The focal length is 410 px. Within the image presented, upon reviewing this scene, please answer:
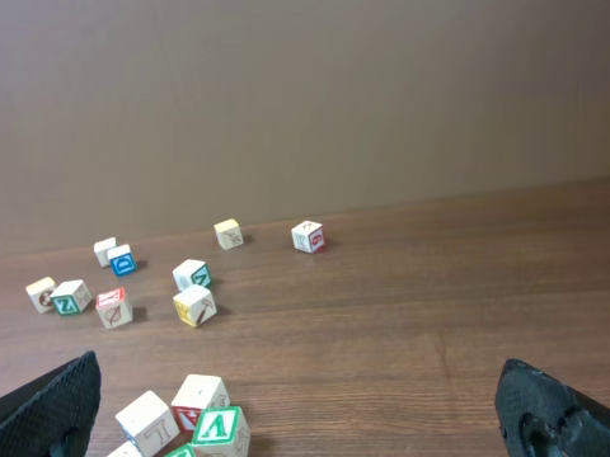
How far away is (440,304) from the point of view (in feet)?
1.302

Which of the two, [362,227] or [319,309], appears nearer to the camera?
[319,309]

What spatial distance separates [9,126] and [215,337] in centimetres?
48.5

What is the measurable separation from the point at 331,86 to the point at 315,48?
0.052 metres

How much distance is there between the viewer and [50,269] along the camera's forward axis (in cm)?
63.1

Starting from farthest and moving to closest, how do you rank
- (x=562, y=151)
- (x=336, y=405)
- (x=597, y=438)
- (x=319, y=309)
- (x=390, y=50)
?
1. (x=562, y=151)
2. (x=390, y=50)
3. (x=319, y=309)
4. (x=336, y=405)
5. (x=597, y=438)

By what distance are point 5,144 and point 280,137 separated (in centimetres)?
42.7

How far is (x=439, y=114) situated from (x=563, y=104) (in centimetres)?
16.2

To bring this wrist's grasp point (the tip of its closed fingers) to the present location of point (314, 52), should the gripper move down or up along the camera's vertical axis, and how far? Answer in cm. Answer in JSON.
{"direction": "up", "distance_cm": 26.5}

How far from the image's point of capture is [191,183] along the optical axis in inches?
24.83

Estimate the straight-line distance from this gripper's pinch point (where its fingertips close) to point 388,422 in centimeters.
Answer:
23.1

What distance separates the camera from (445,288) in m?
0.416

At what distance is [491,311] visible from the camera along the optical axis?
37.4cm

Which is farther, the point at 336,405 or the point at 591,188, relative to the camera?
the point at 591,188

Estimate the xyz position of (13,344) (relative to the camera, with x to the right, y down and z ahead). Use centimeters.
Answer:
(-33.4, 13.3, 46.2)

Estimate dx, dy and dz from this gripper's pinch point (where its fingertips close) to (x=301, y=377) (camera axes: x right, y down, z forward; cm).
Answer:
(-0.1, 9.0, 25.0)

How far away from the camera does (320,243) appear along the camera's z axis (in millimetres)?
536

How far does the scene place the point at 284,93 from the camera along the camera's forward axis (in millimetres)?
563

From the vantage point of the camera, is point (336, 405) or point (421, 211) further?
point (421, 211)

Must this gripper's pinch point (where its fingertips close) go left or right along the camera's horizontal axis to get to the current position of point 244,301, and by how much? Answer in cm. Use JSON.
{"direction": "left", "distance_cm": 6.6}

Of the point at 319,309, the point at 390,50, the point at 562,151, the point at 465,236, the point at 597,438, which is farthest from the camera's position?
the point at 562,151

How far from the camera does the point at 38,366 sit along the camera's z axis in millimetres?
420

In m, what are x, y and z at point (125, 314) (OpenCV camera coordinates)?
(-0.202, 0.096, 0.458)

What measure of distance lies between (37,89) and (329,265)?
0.490 metres

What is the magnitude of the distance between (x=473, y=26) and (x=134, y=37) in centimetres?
43.9

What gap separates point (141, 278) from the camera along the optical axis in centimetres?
55.0

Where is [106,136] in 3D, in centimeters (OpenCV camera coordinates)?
(-29.6, -13.7, 60.6)
